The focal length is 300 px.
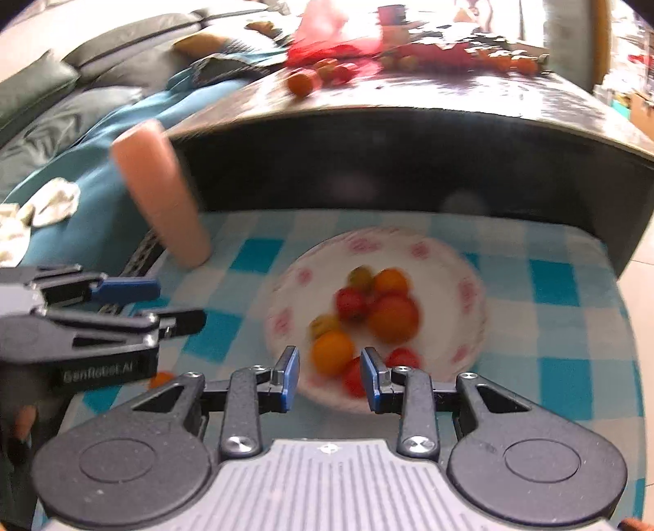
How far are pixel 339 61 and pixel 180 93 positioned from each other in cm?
39.4

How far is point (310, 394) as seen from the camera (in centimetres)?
20.2

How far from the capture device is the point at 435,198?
0.314m

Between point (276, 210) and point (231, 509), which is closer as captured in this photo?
point (231, 509)

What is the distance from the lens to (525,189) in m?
0.262

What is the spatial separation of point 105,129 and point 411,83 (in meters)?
0.546

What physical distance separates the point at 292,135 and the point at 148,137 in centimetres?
15.2

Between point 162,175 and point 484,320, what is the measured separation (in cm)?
32.7

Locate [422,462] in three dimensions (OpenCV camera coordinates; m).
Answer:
(0.019, 0.035, 0.051)

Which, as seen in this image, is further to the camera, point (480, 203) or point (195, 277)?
point (195, 277)

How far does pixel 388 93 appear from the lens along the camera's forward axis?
10.35 inches

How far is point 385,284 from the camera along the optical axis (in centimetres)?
25.5

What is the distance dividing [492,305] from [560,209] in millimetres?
151

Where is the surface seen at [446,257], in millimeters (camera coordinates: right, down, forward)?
(107, -24, 263)

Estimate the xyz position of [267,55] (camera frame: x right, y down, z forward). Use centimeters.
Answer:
(-21.4, -79.7, 82.7)

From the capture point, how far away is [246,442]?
0.057m

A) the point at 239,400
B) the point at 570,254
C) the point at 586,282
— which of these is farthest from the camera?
the point at 570,254

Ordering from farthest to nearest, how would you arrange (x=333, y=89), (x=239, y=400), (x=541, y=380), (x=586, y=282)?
1. (x=333, y=89)
2. (x=586, y=282)
3. (x=541, y=380)
4. (x=239, y=400)

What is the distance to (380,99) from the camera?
25.2 cm

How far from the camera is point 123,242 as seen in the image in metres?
0.322

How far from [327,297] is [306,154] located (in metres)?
0.159

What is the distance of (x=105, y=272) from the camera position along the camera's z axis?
0.299 metres

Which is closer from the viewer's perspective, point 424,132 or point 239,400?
point 239,400
